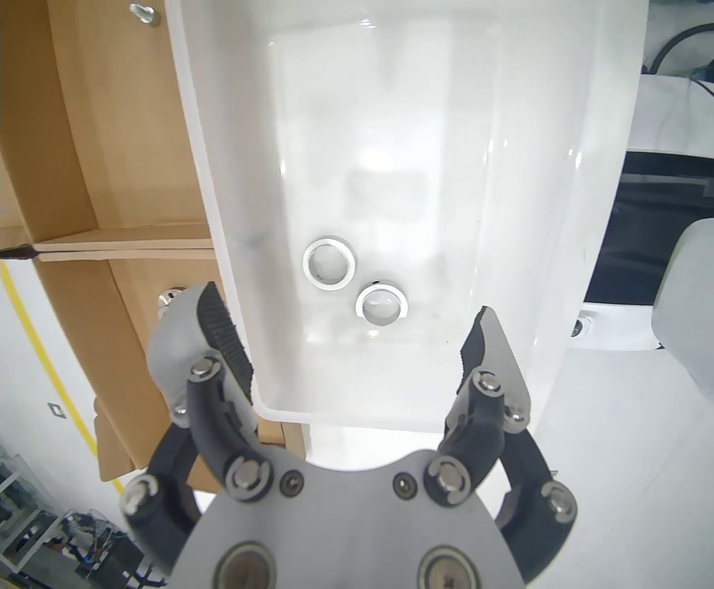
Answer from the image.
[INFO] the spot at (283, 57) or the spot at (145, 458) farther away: the spot at (145, 458)
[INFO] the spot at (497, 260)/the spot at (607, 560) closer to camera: the spot at (497, 260)
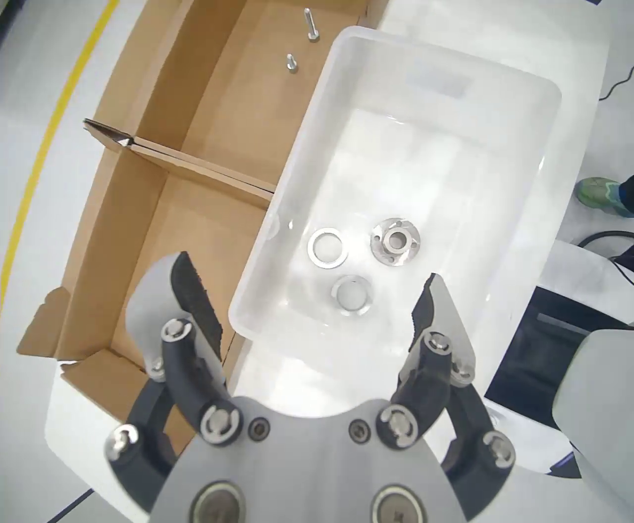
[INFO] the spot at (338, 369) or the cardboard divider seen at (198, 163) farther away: the cardboard divider seen at (198, 163)
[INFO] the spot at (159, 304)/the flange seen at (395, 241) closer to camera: the spot at (159, 304)
